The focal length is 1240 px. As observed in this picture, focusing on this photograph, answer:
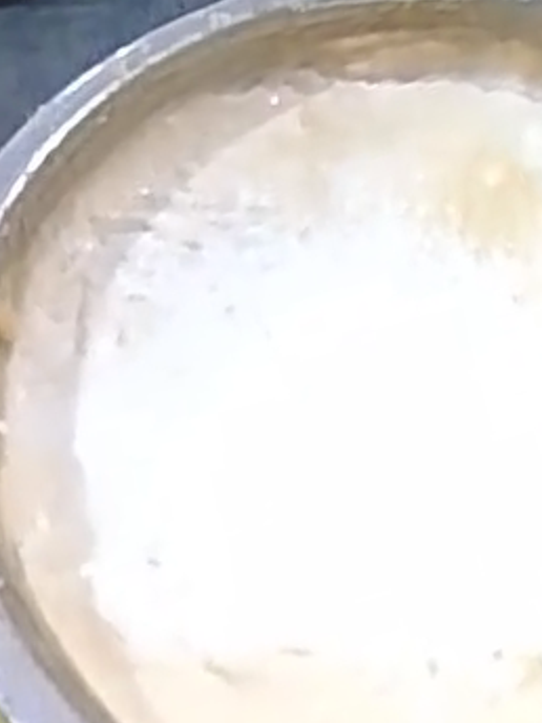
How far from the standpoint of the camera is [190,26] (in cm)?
46.1

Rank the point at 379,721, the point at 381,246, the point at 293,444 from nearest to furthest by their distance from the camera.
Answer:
the point at 379,721 < the point at 293,444 < the point at 381,246

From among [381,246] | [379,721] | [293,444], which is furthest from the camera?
[381,246]

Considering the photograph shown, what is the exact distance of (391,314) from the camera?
0.43 m

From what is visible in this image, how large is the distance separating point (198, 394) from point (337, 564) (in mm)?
74

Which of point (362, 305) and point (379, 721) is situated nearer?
point (379, 721)

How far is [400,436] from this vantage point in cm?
40.9

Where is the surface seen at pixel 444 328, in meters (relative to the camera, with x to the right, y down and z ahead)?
(0.060, -0.011, 0.431)

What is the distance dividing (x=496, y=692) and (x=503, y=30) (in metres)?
0.26

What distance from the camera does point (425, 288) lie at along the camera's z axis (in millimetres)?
441

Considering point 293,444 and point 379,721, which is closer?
point 379,721

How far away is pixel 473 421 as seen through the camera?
412 mm

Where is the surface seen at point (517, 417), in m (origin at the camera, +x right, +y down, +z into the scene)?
(0.082, 0.018, 0.411)

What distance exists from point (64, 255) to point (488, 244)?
0.15 metres

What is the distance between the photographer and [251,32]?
0.47m

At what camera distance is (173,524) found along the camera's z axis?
393mm

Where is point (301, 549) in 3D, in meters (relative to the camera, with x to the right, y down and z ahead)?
(0.010, 0.056, 0.390)

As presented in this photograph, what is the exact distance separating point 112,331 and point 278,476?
78mm

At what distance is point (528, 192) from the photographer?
465 millimetres

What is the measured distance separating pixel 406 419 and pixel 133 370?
0.09 metres

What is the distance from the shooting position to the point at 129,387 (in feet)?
1.38

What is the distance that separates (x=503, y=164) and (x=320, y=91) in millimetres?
79
